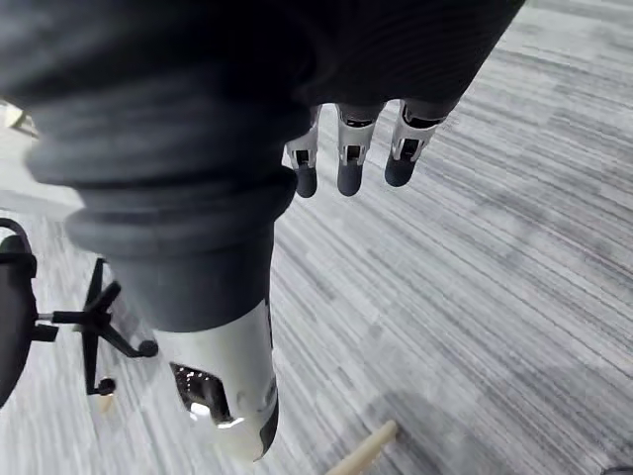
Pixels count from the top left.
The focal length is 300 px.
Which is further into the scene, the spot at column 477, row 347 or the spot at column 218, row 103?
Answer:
the spot at column 477, row 347
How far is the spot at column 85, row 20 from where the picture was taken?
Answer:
3.7 centimeters
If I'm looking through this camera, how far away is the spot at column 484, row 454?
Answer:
47.3 centimeters
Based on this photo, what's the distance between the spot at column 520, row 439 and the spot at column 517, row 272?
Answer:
25.9 centimeters
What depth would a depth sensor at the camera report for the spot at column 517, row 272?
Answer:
49.7 centimeters
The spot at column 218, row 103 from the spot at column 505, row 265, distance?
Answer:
58.4 centimeters
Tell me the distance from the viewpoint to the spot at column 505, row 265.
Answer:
50.8 centimeters
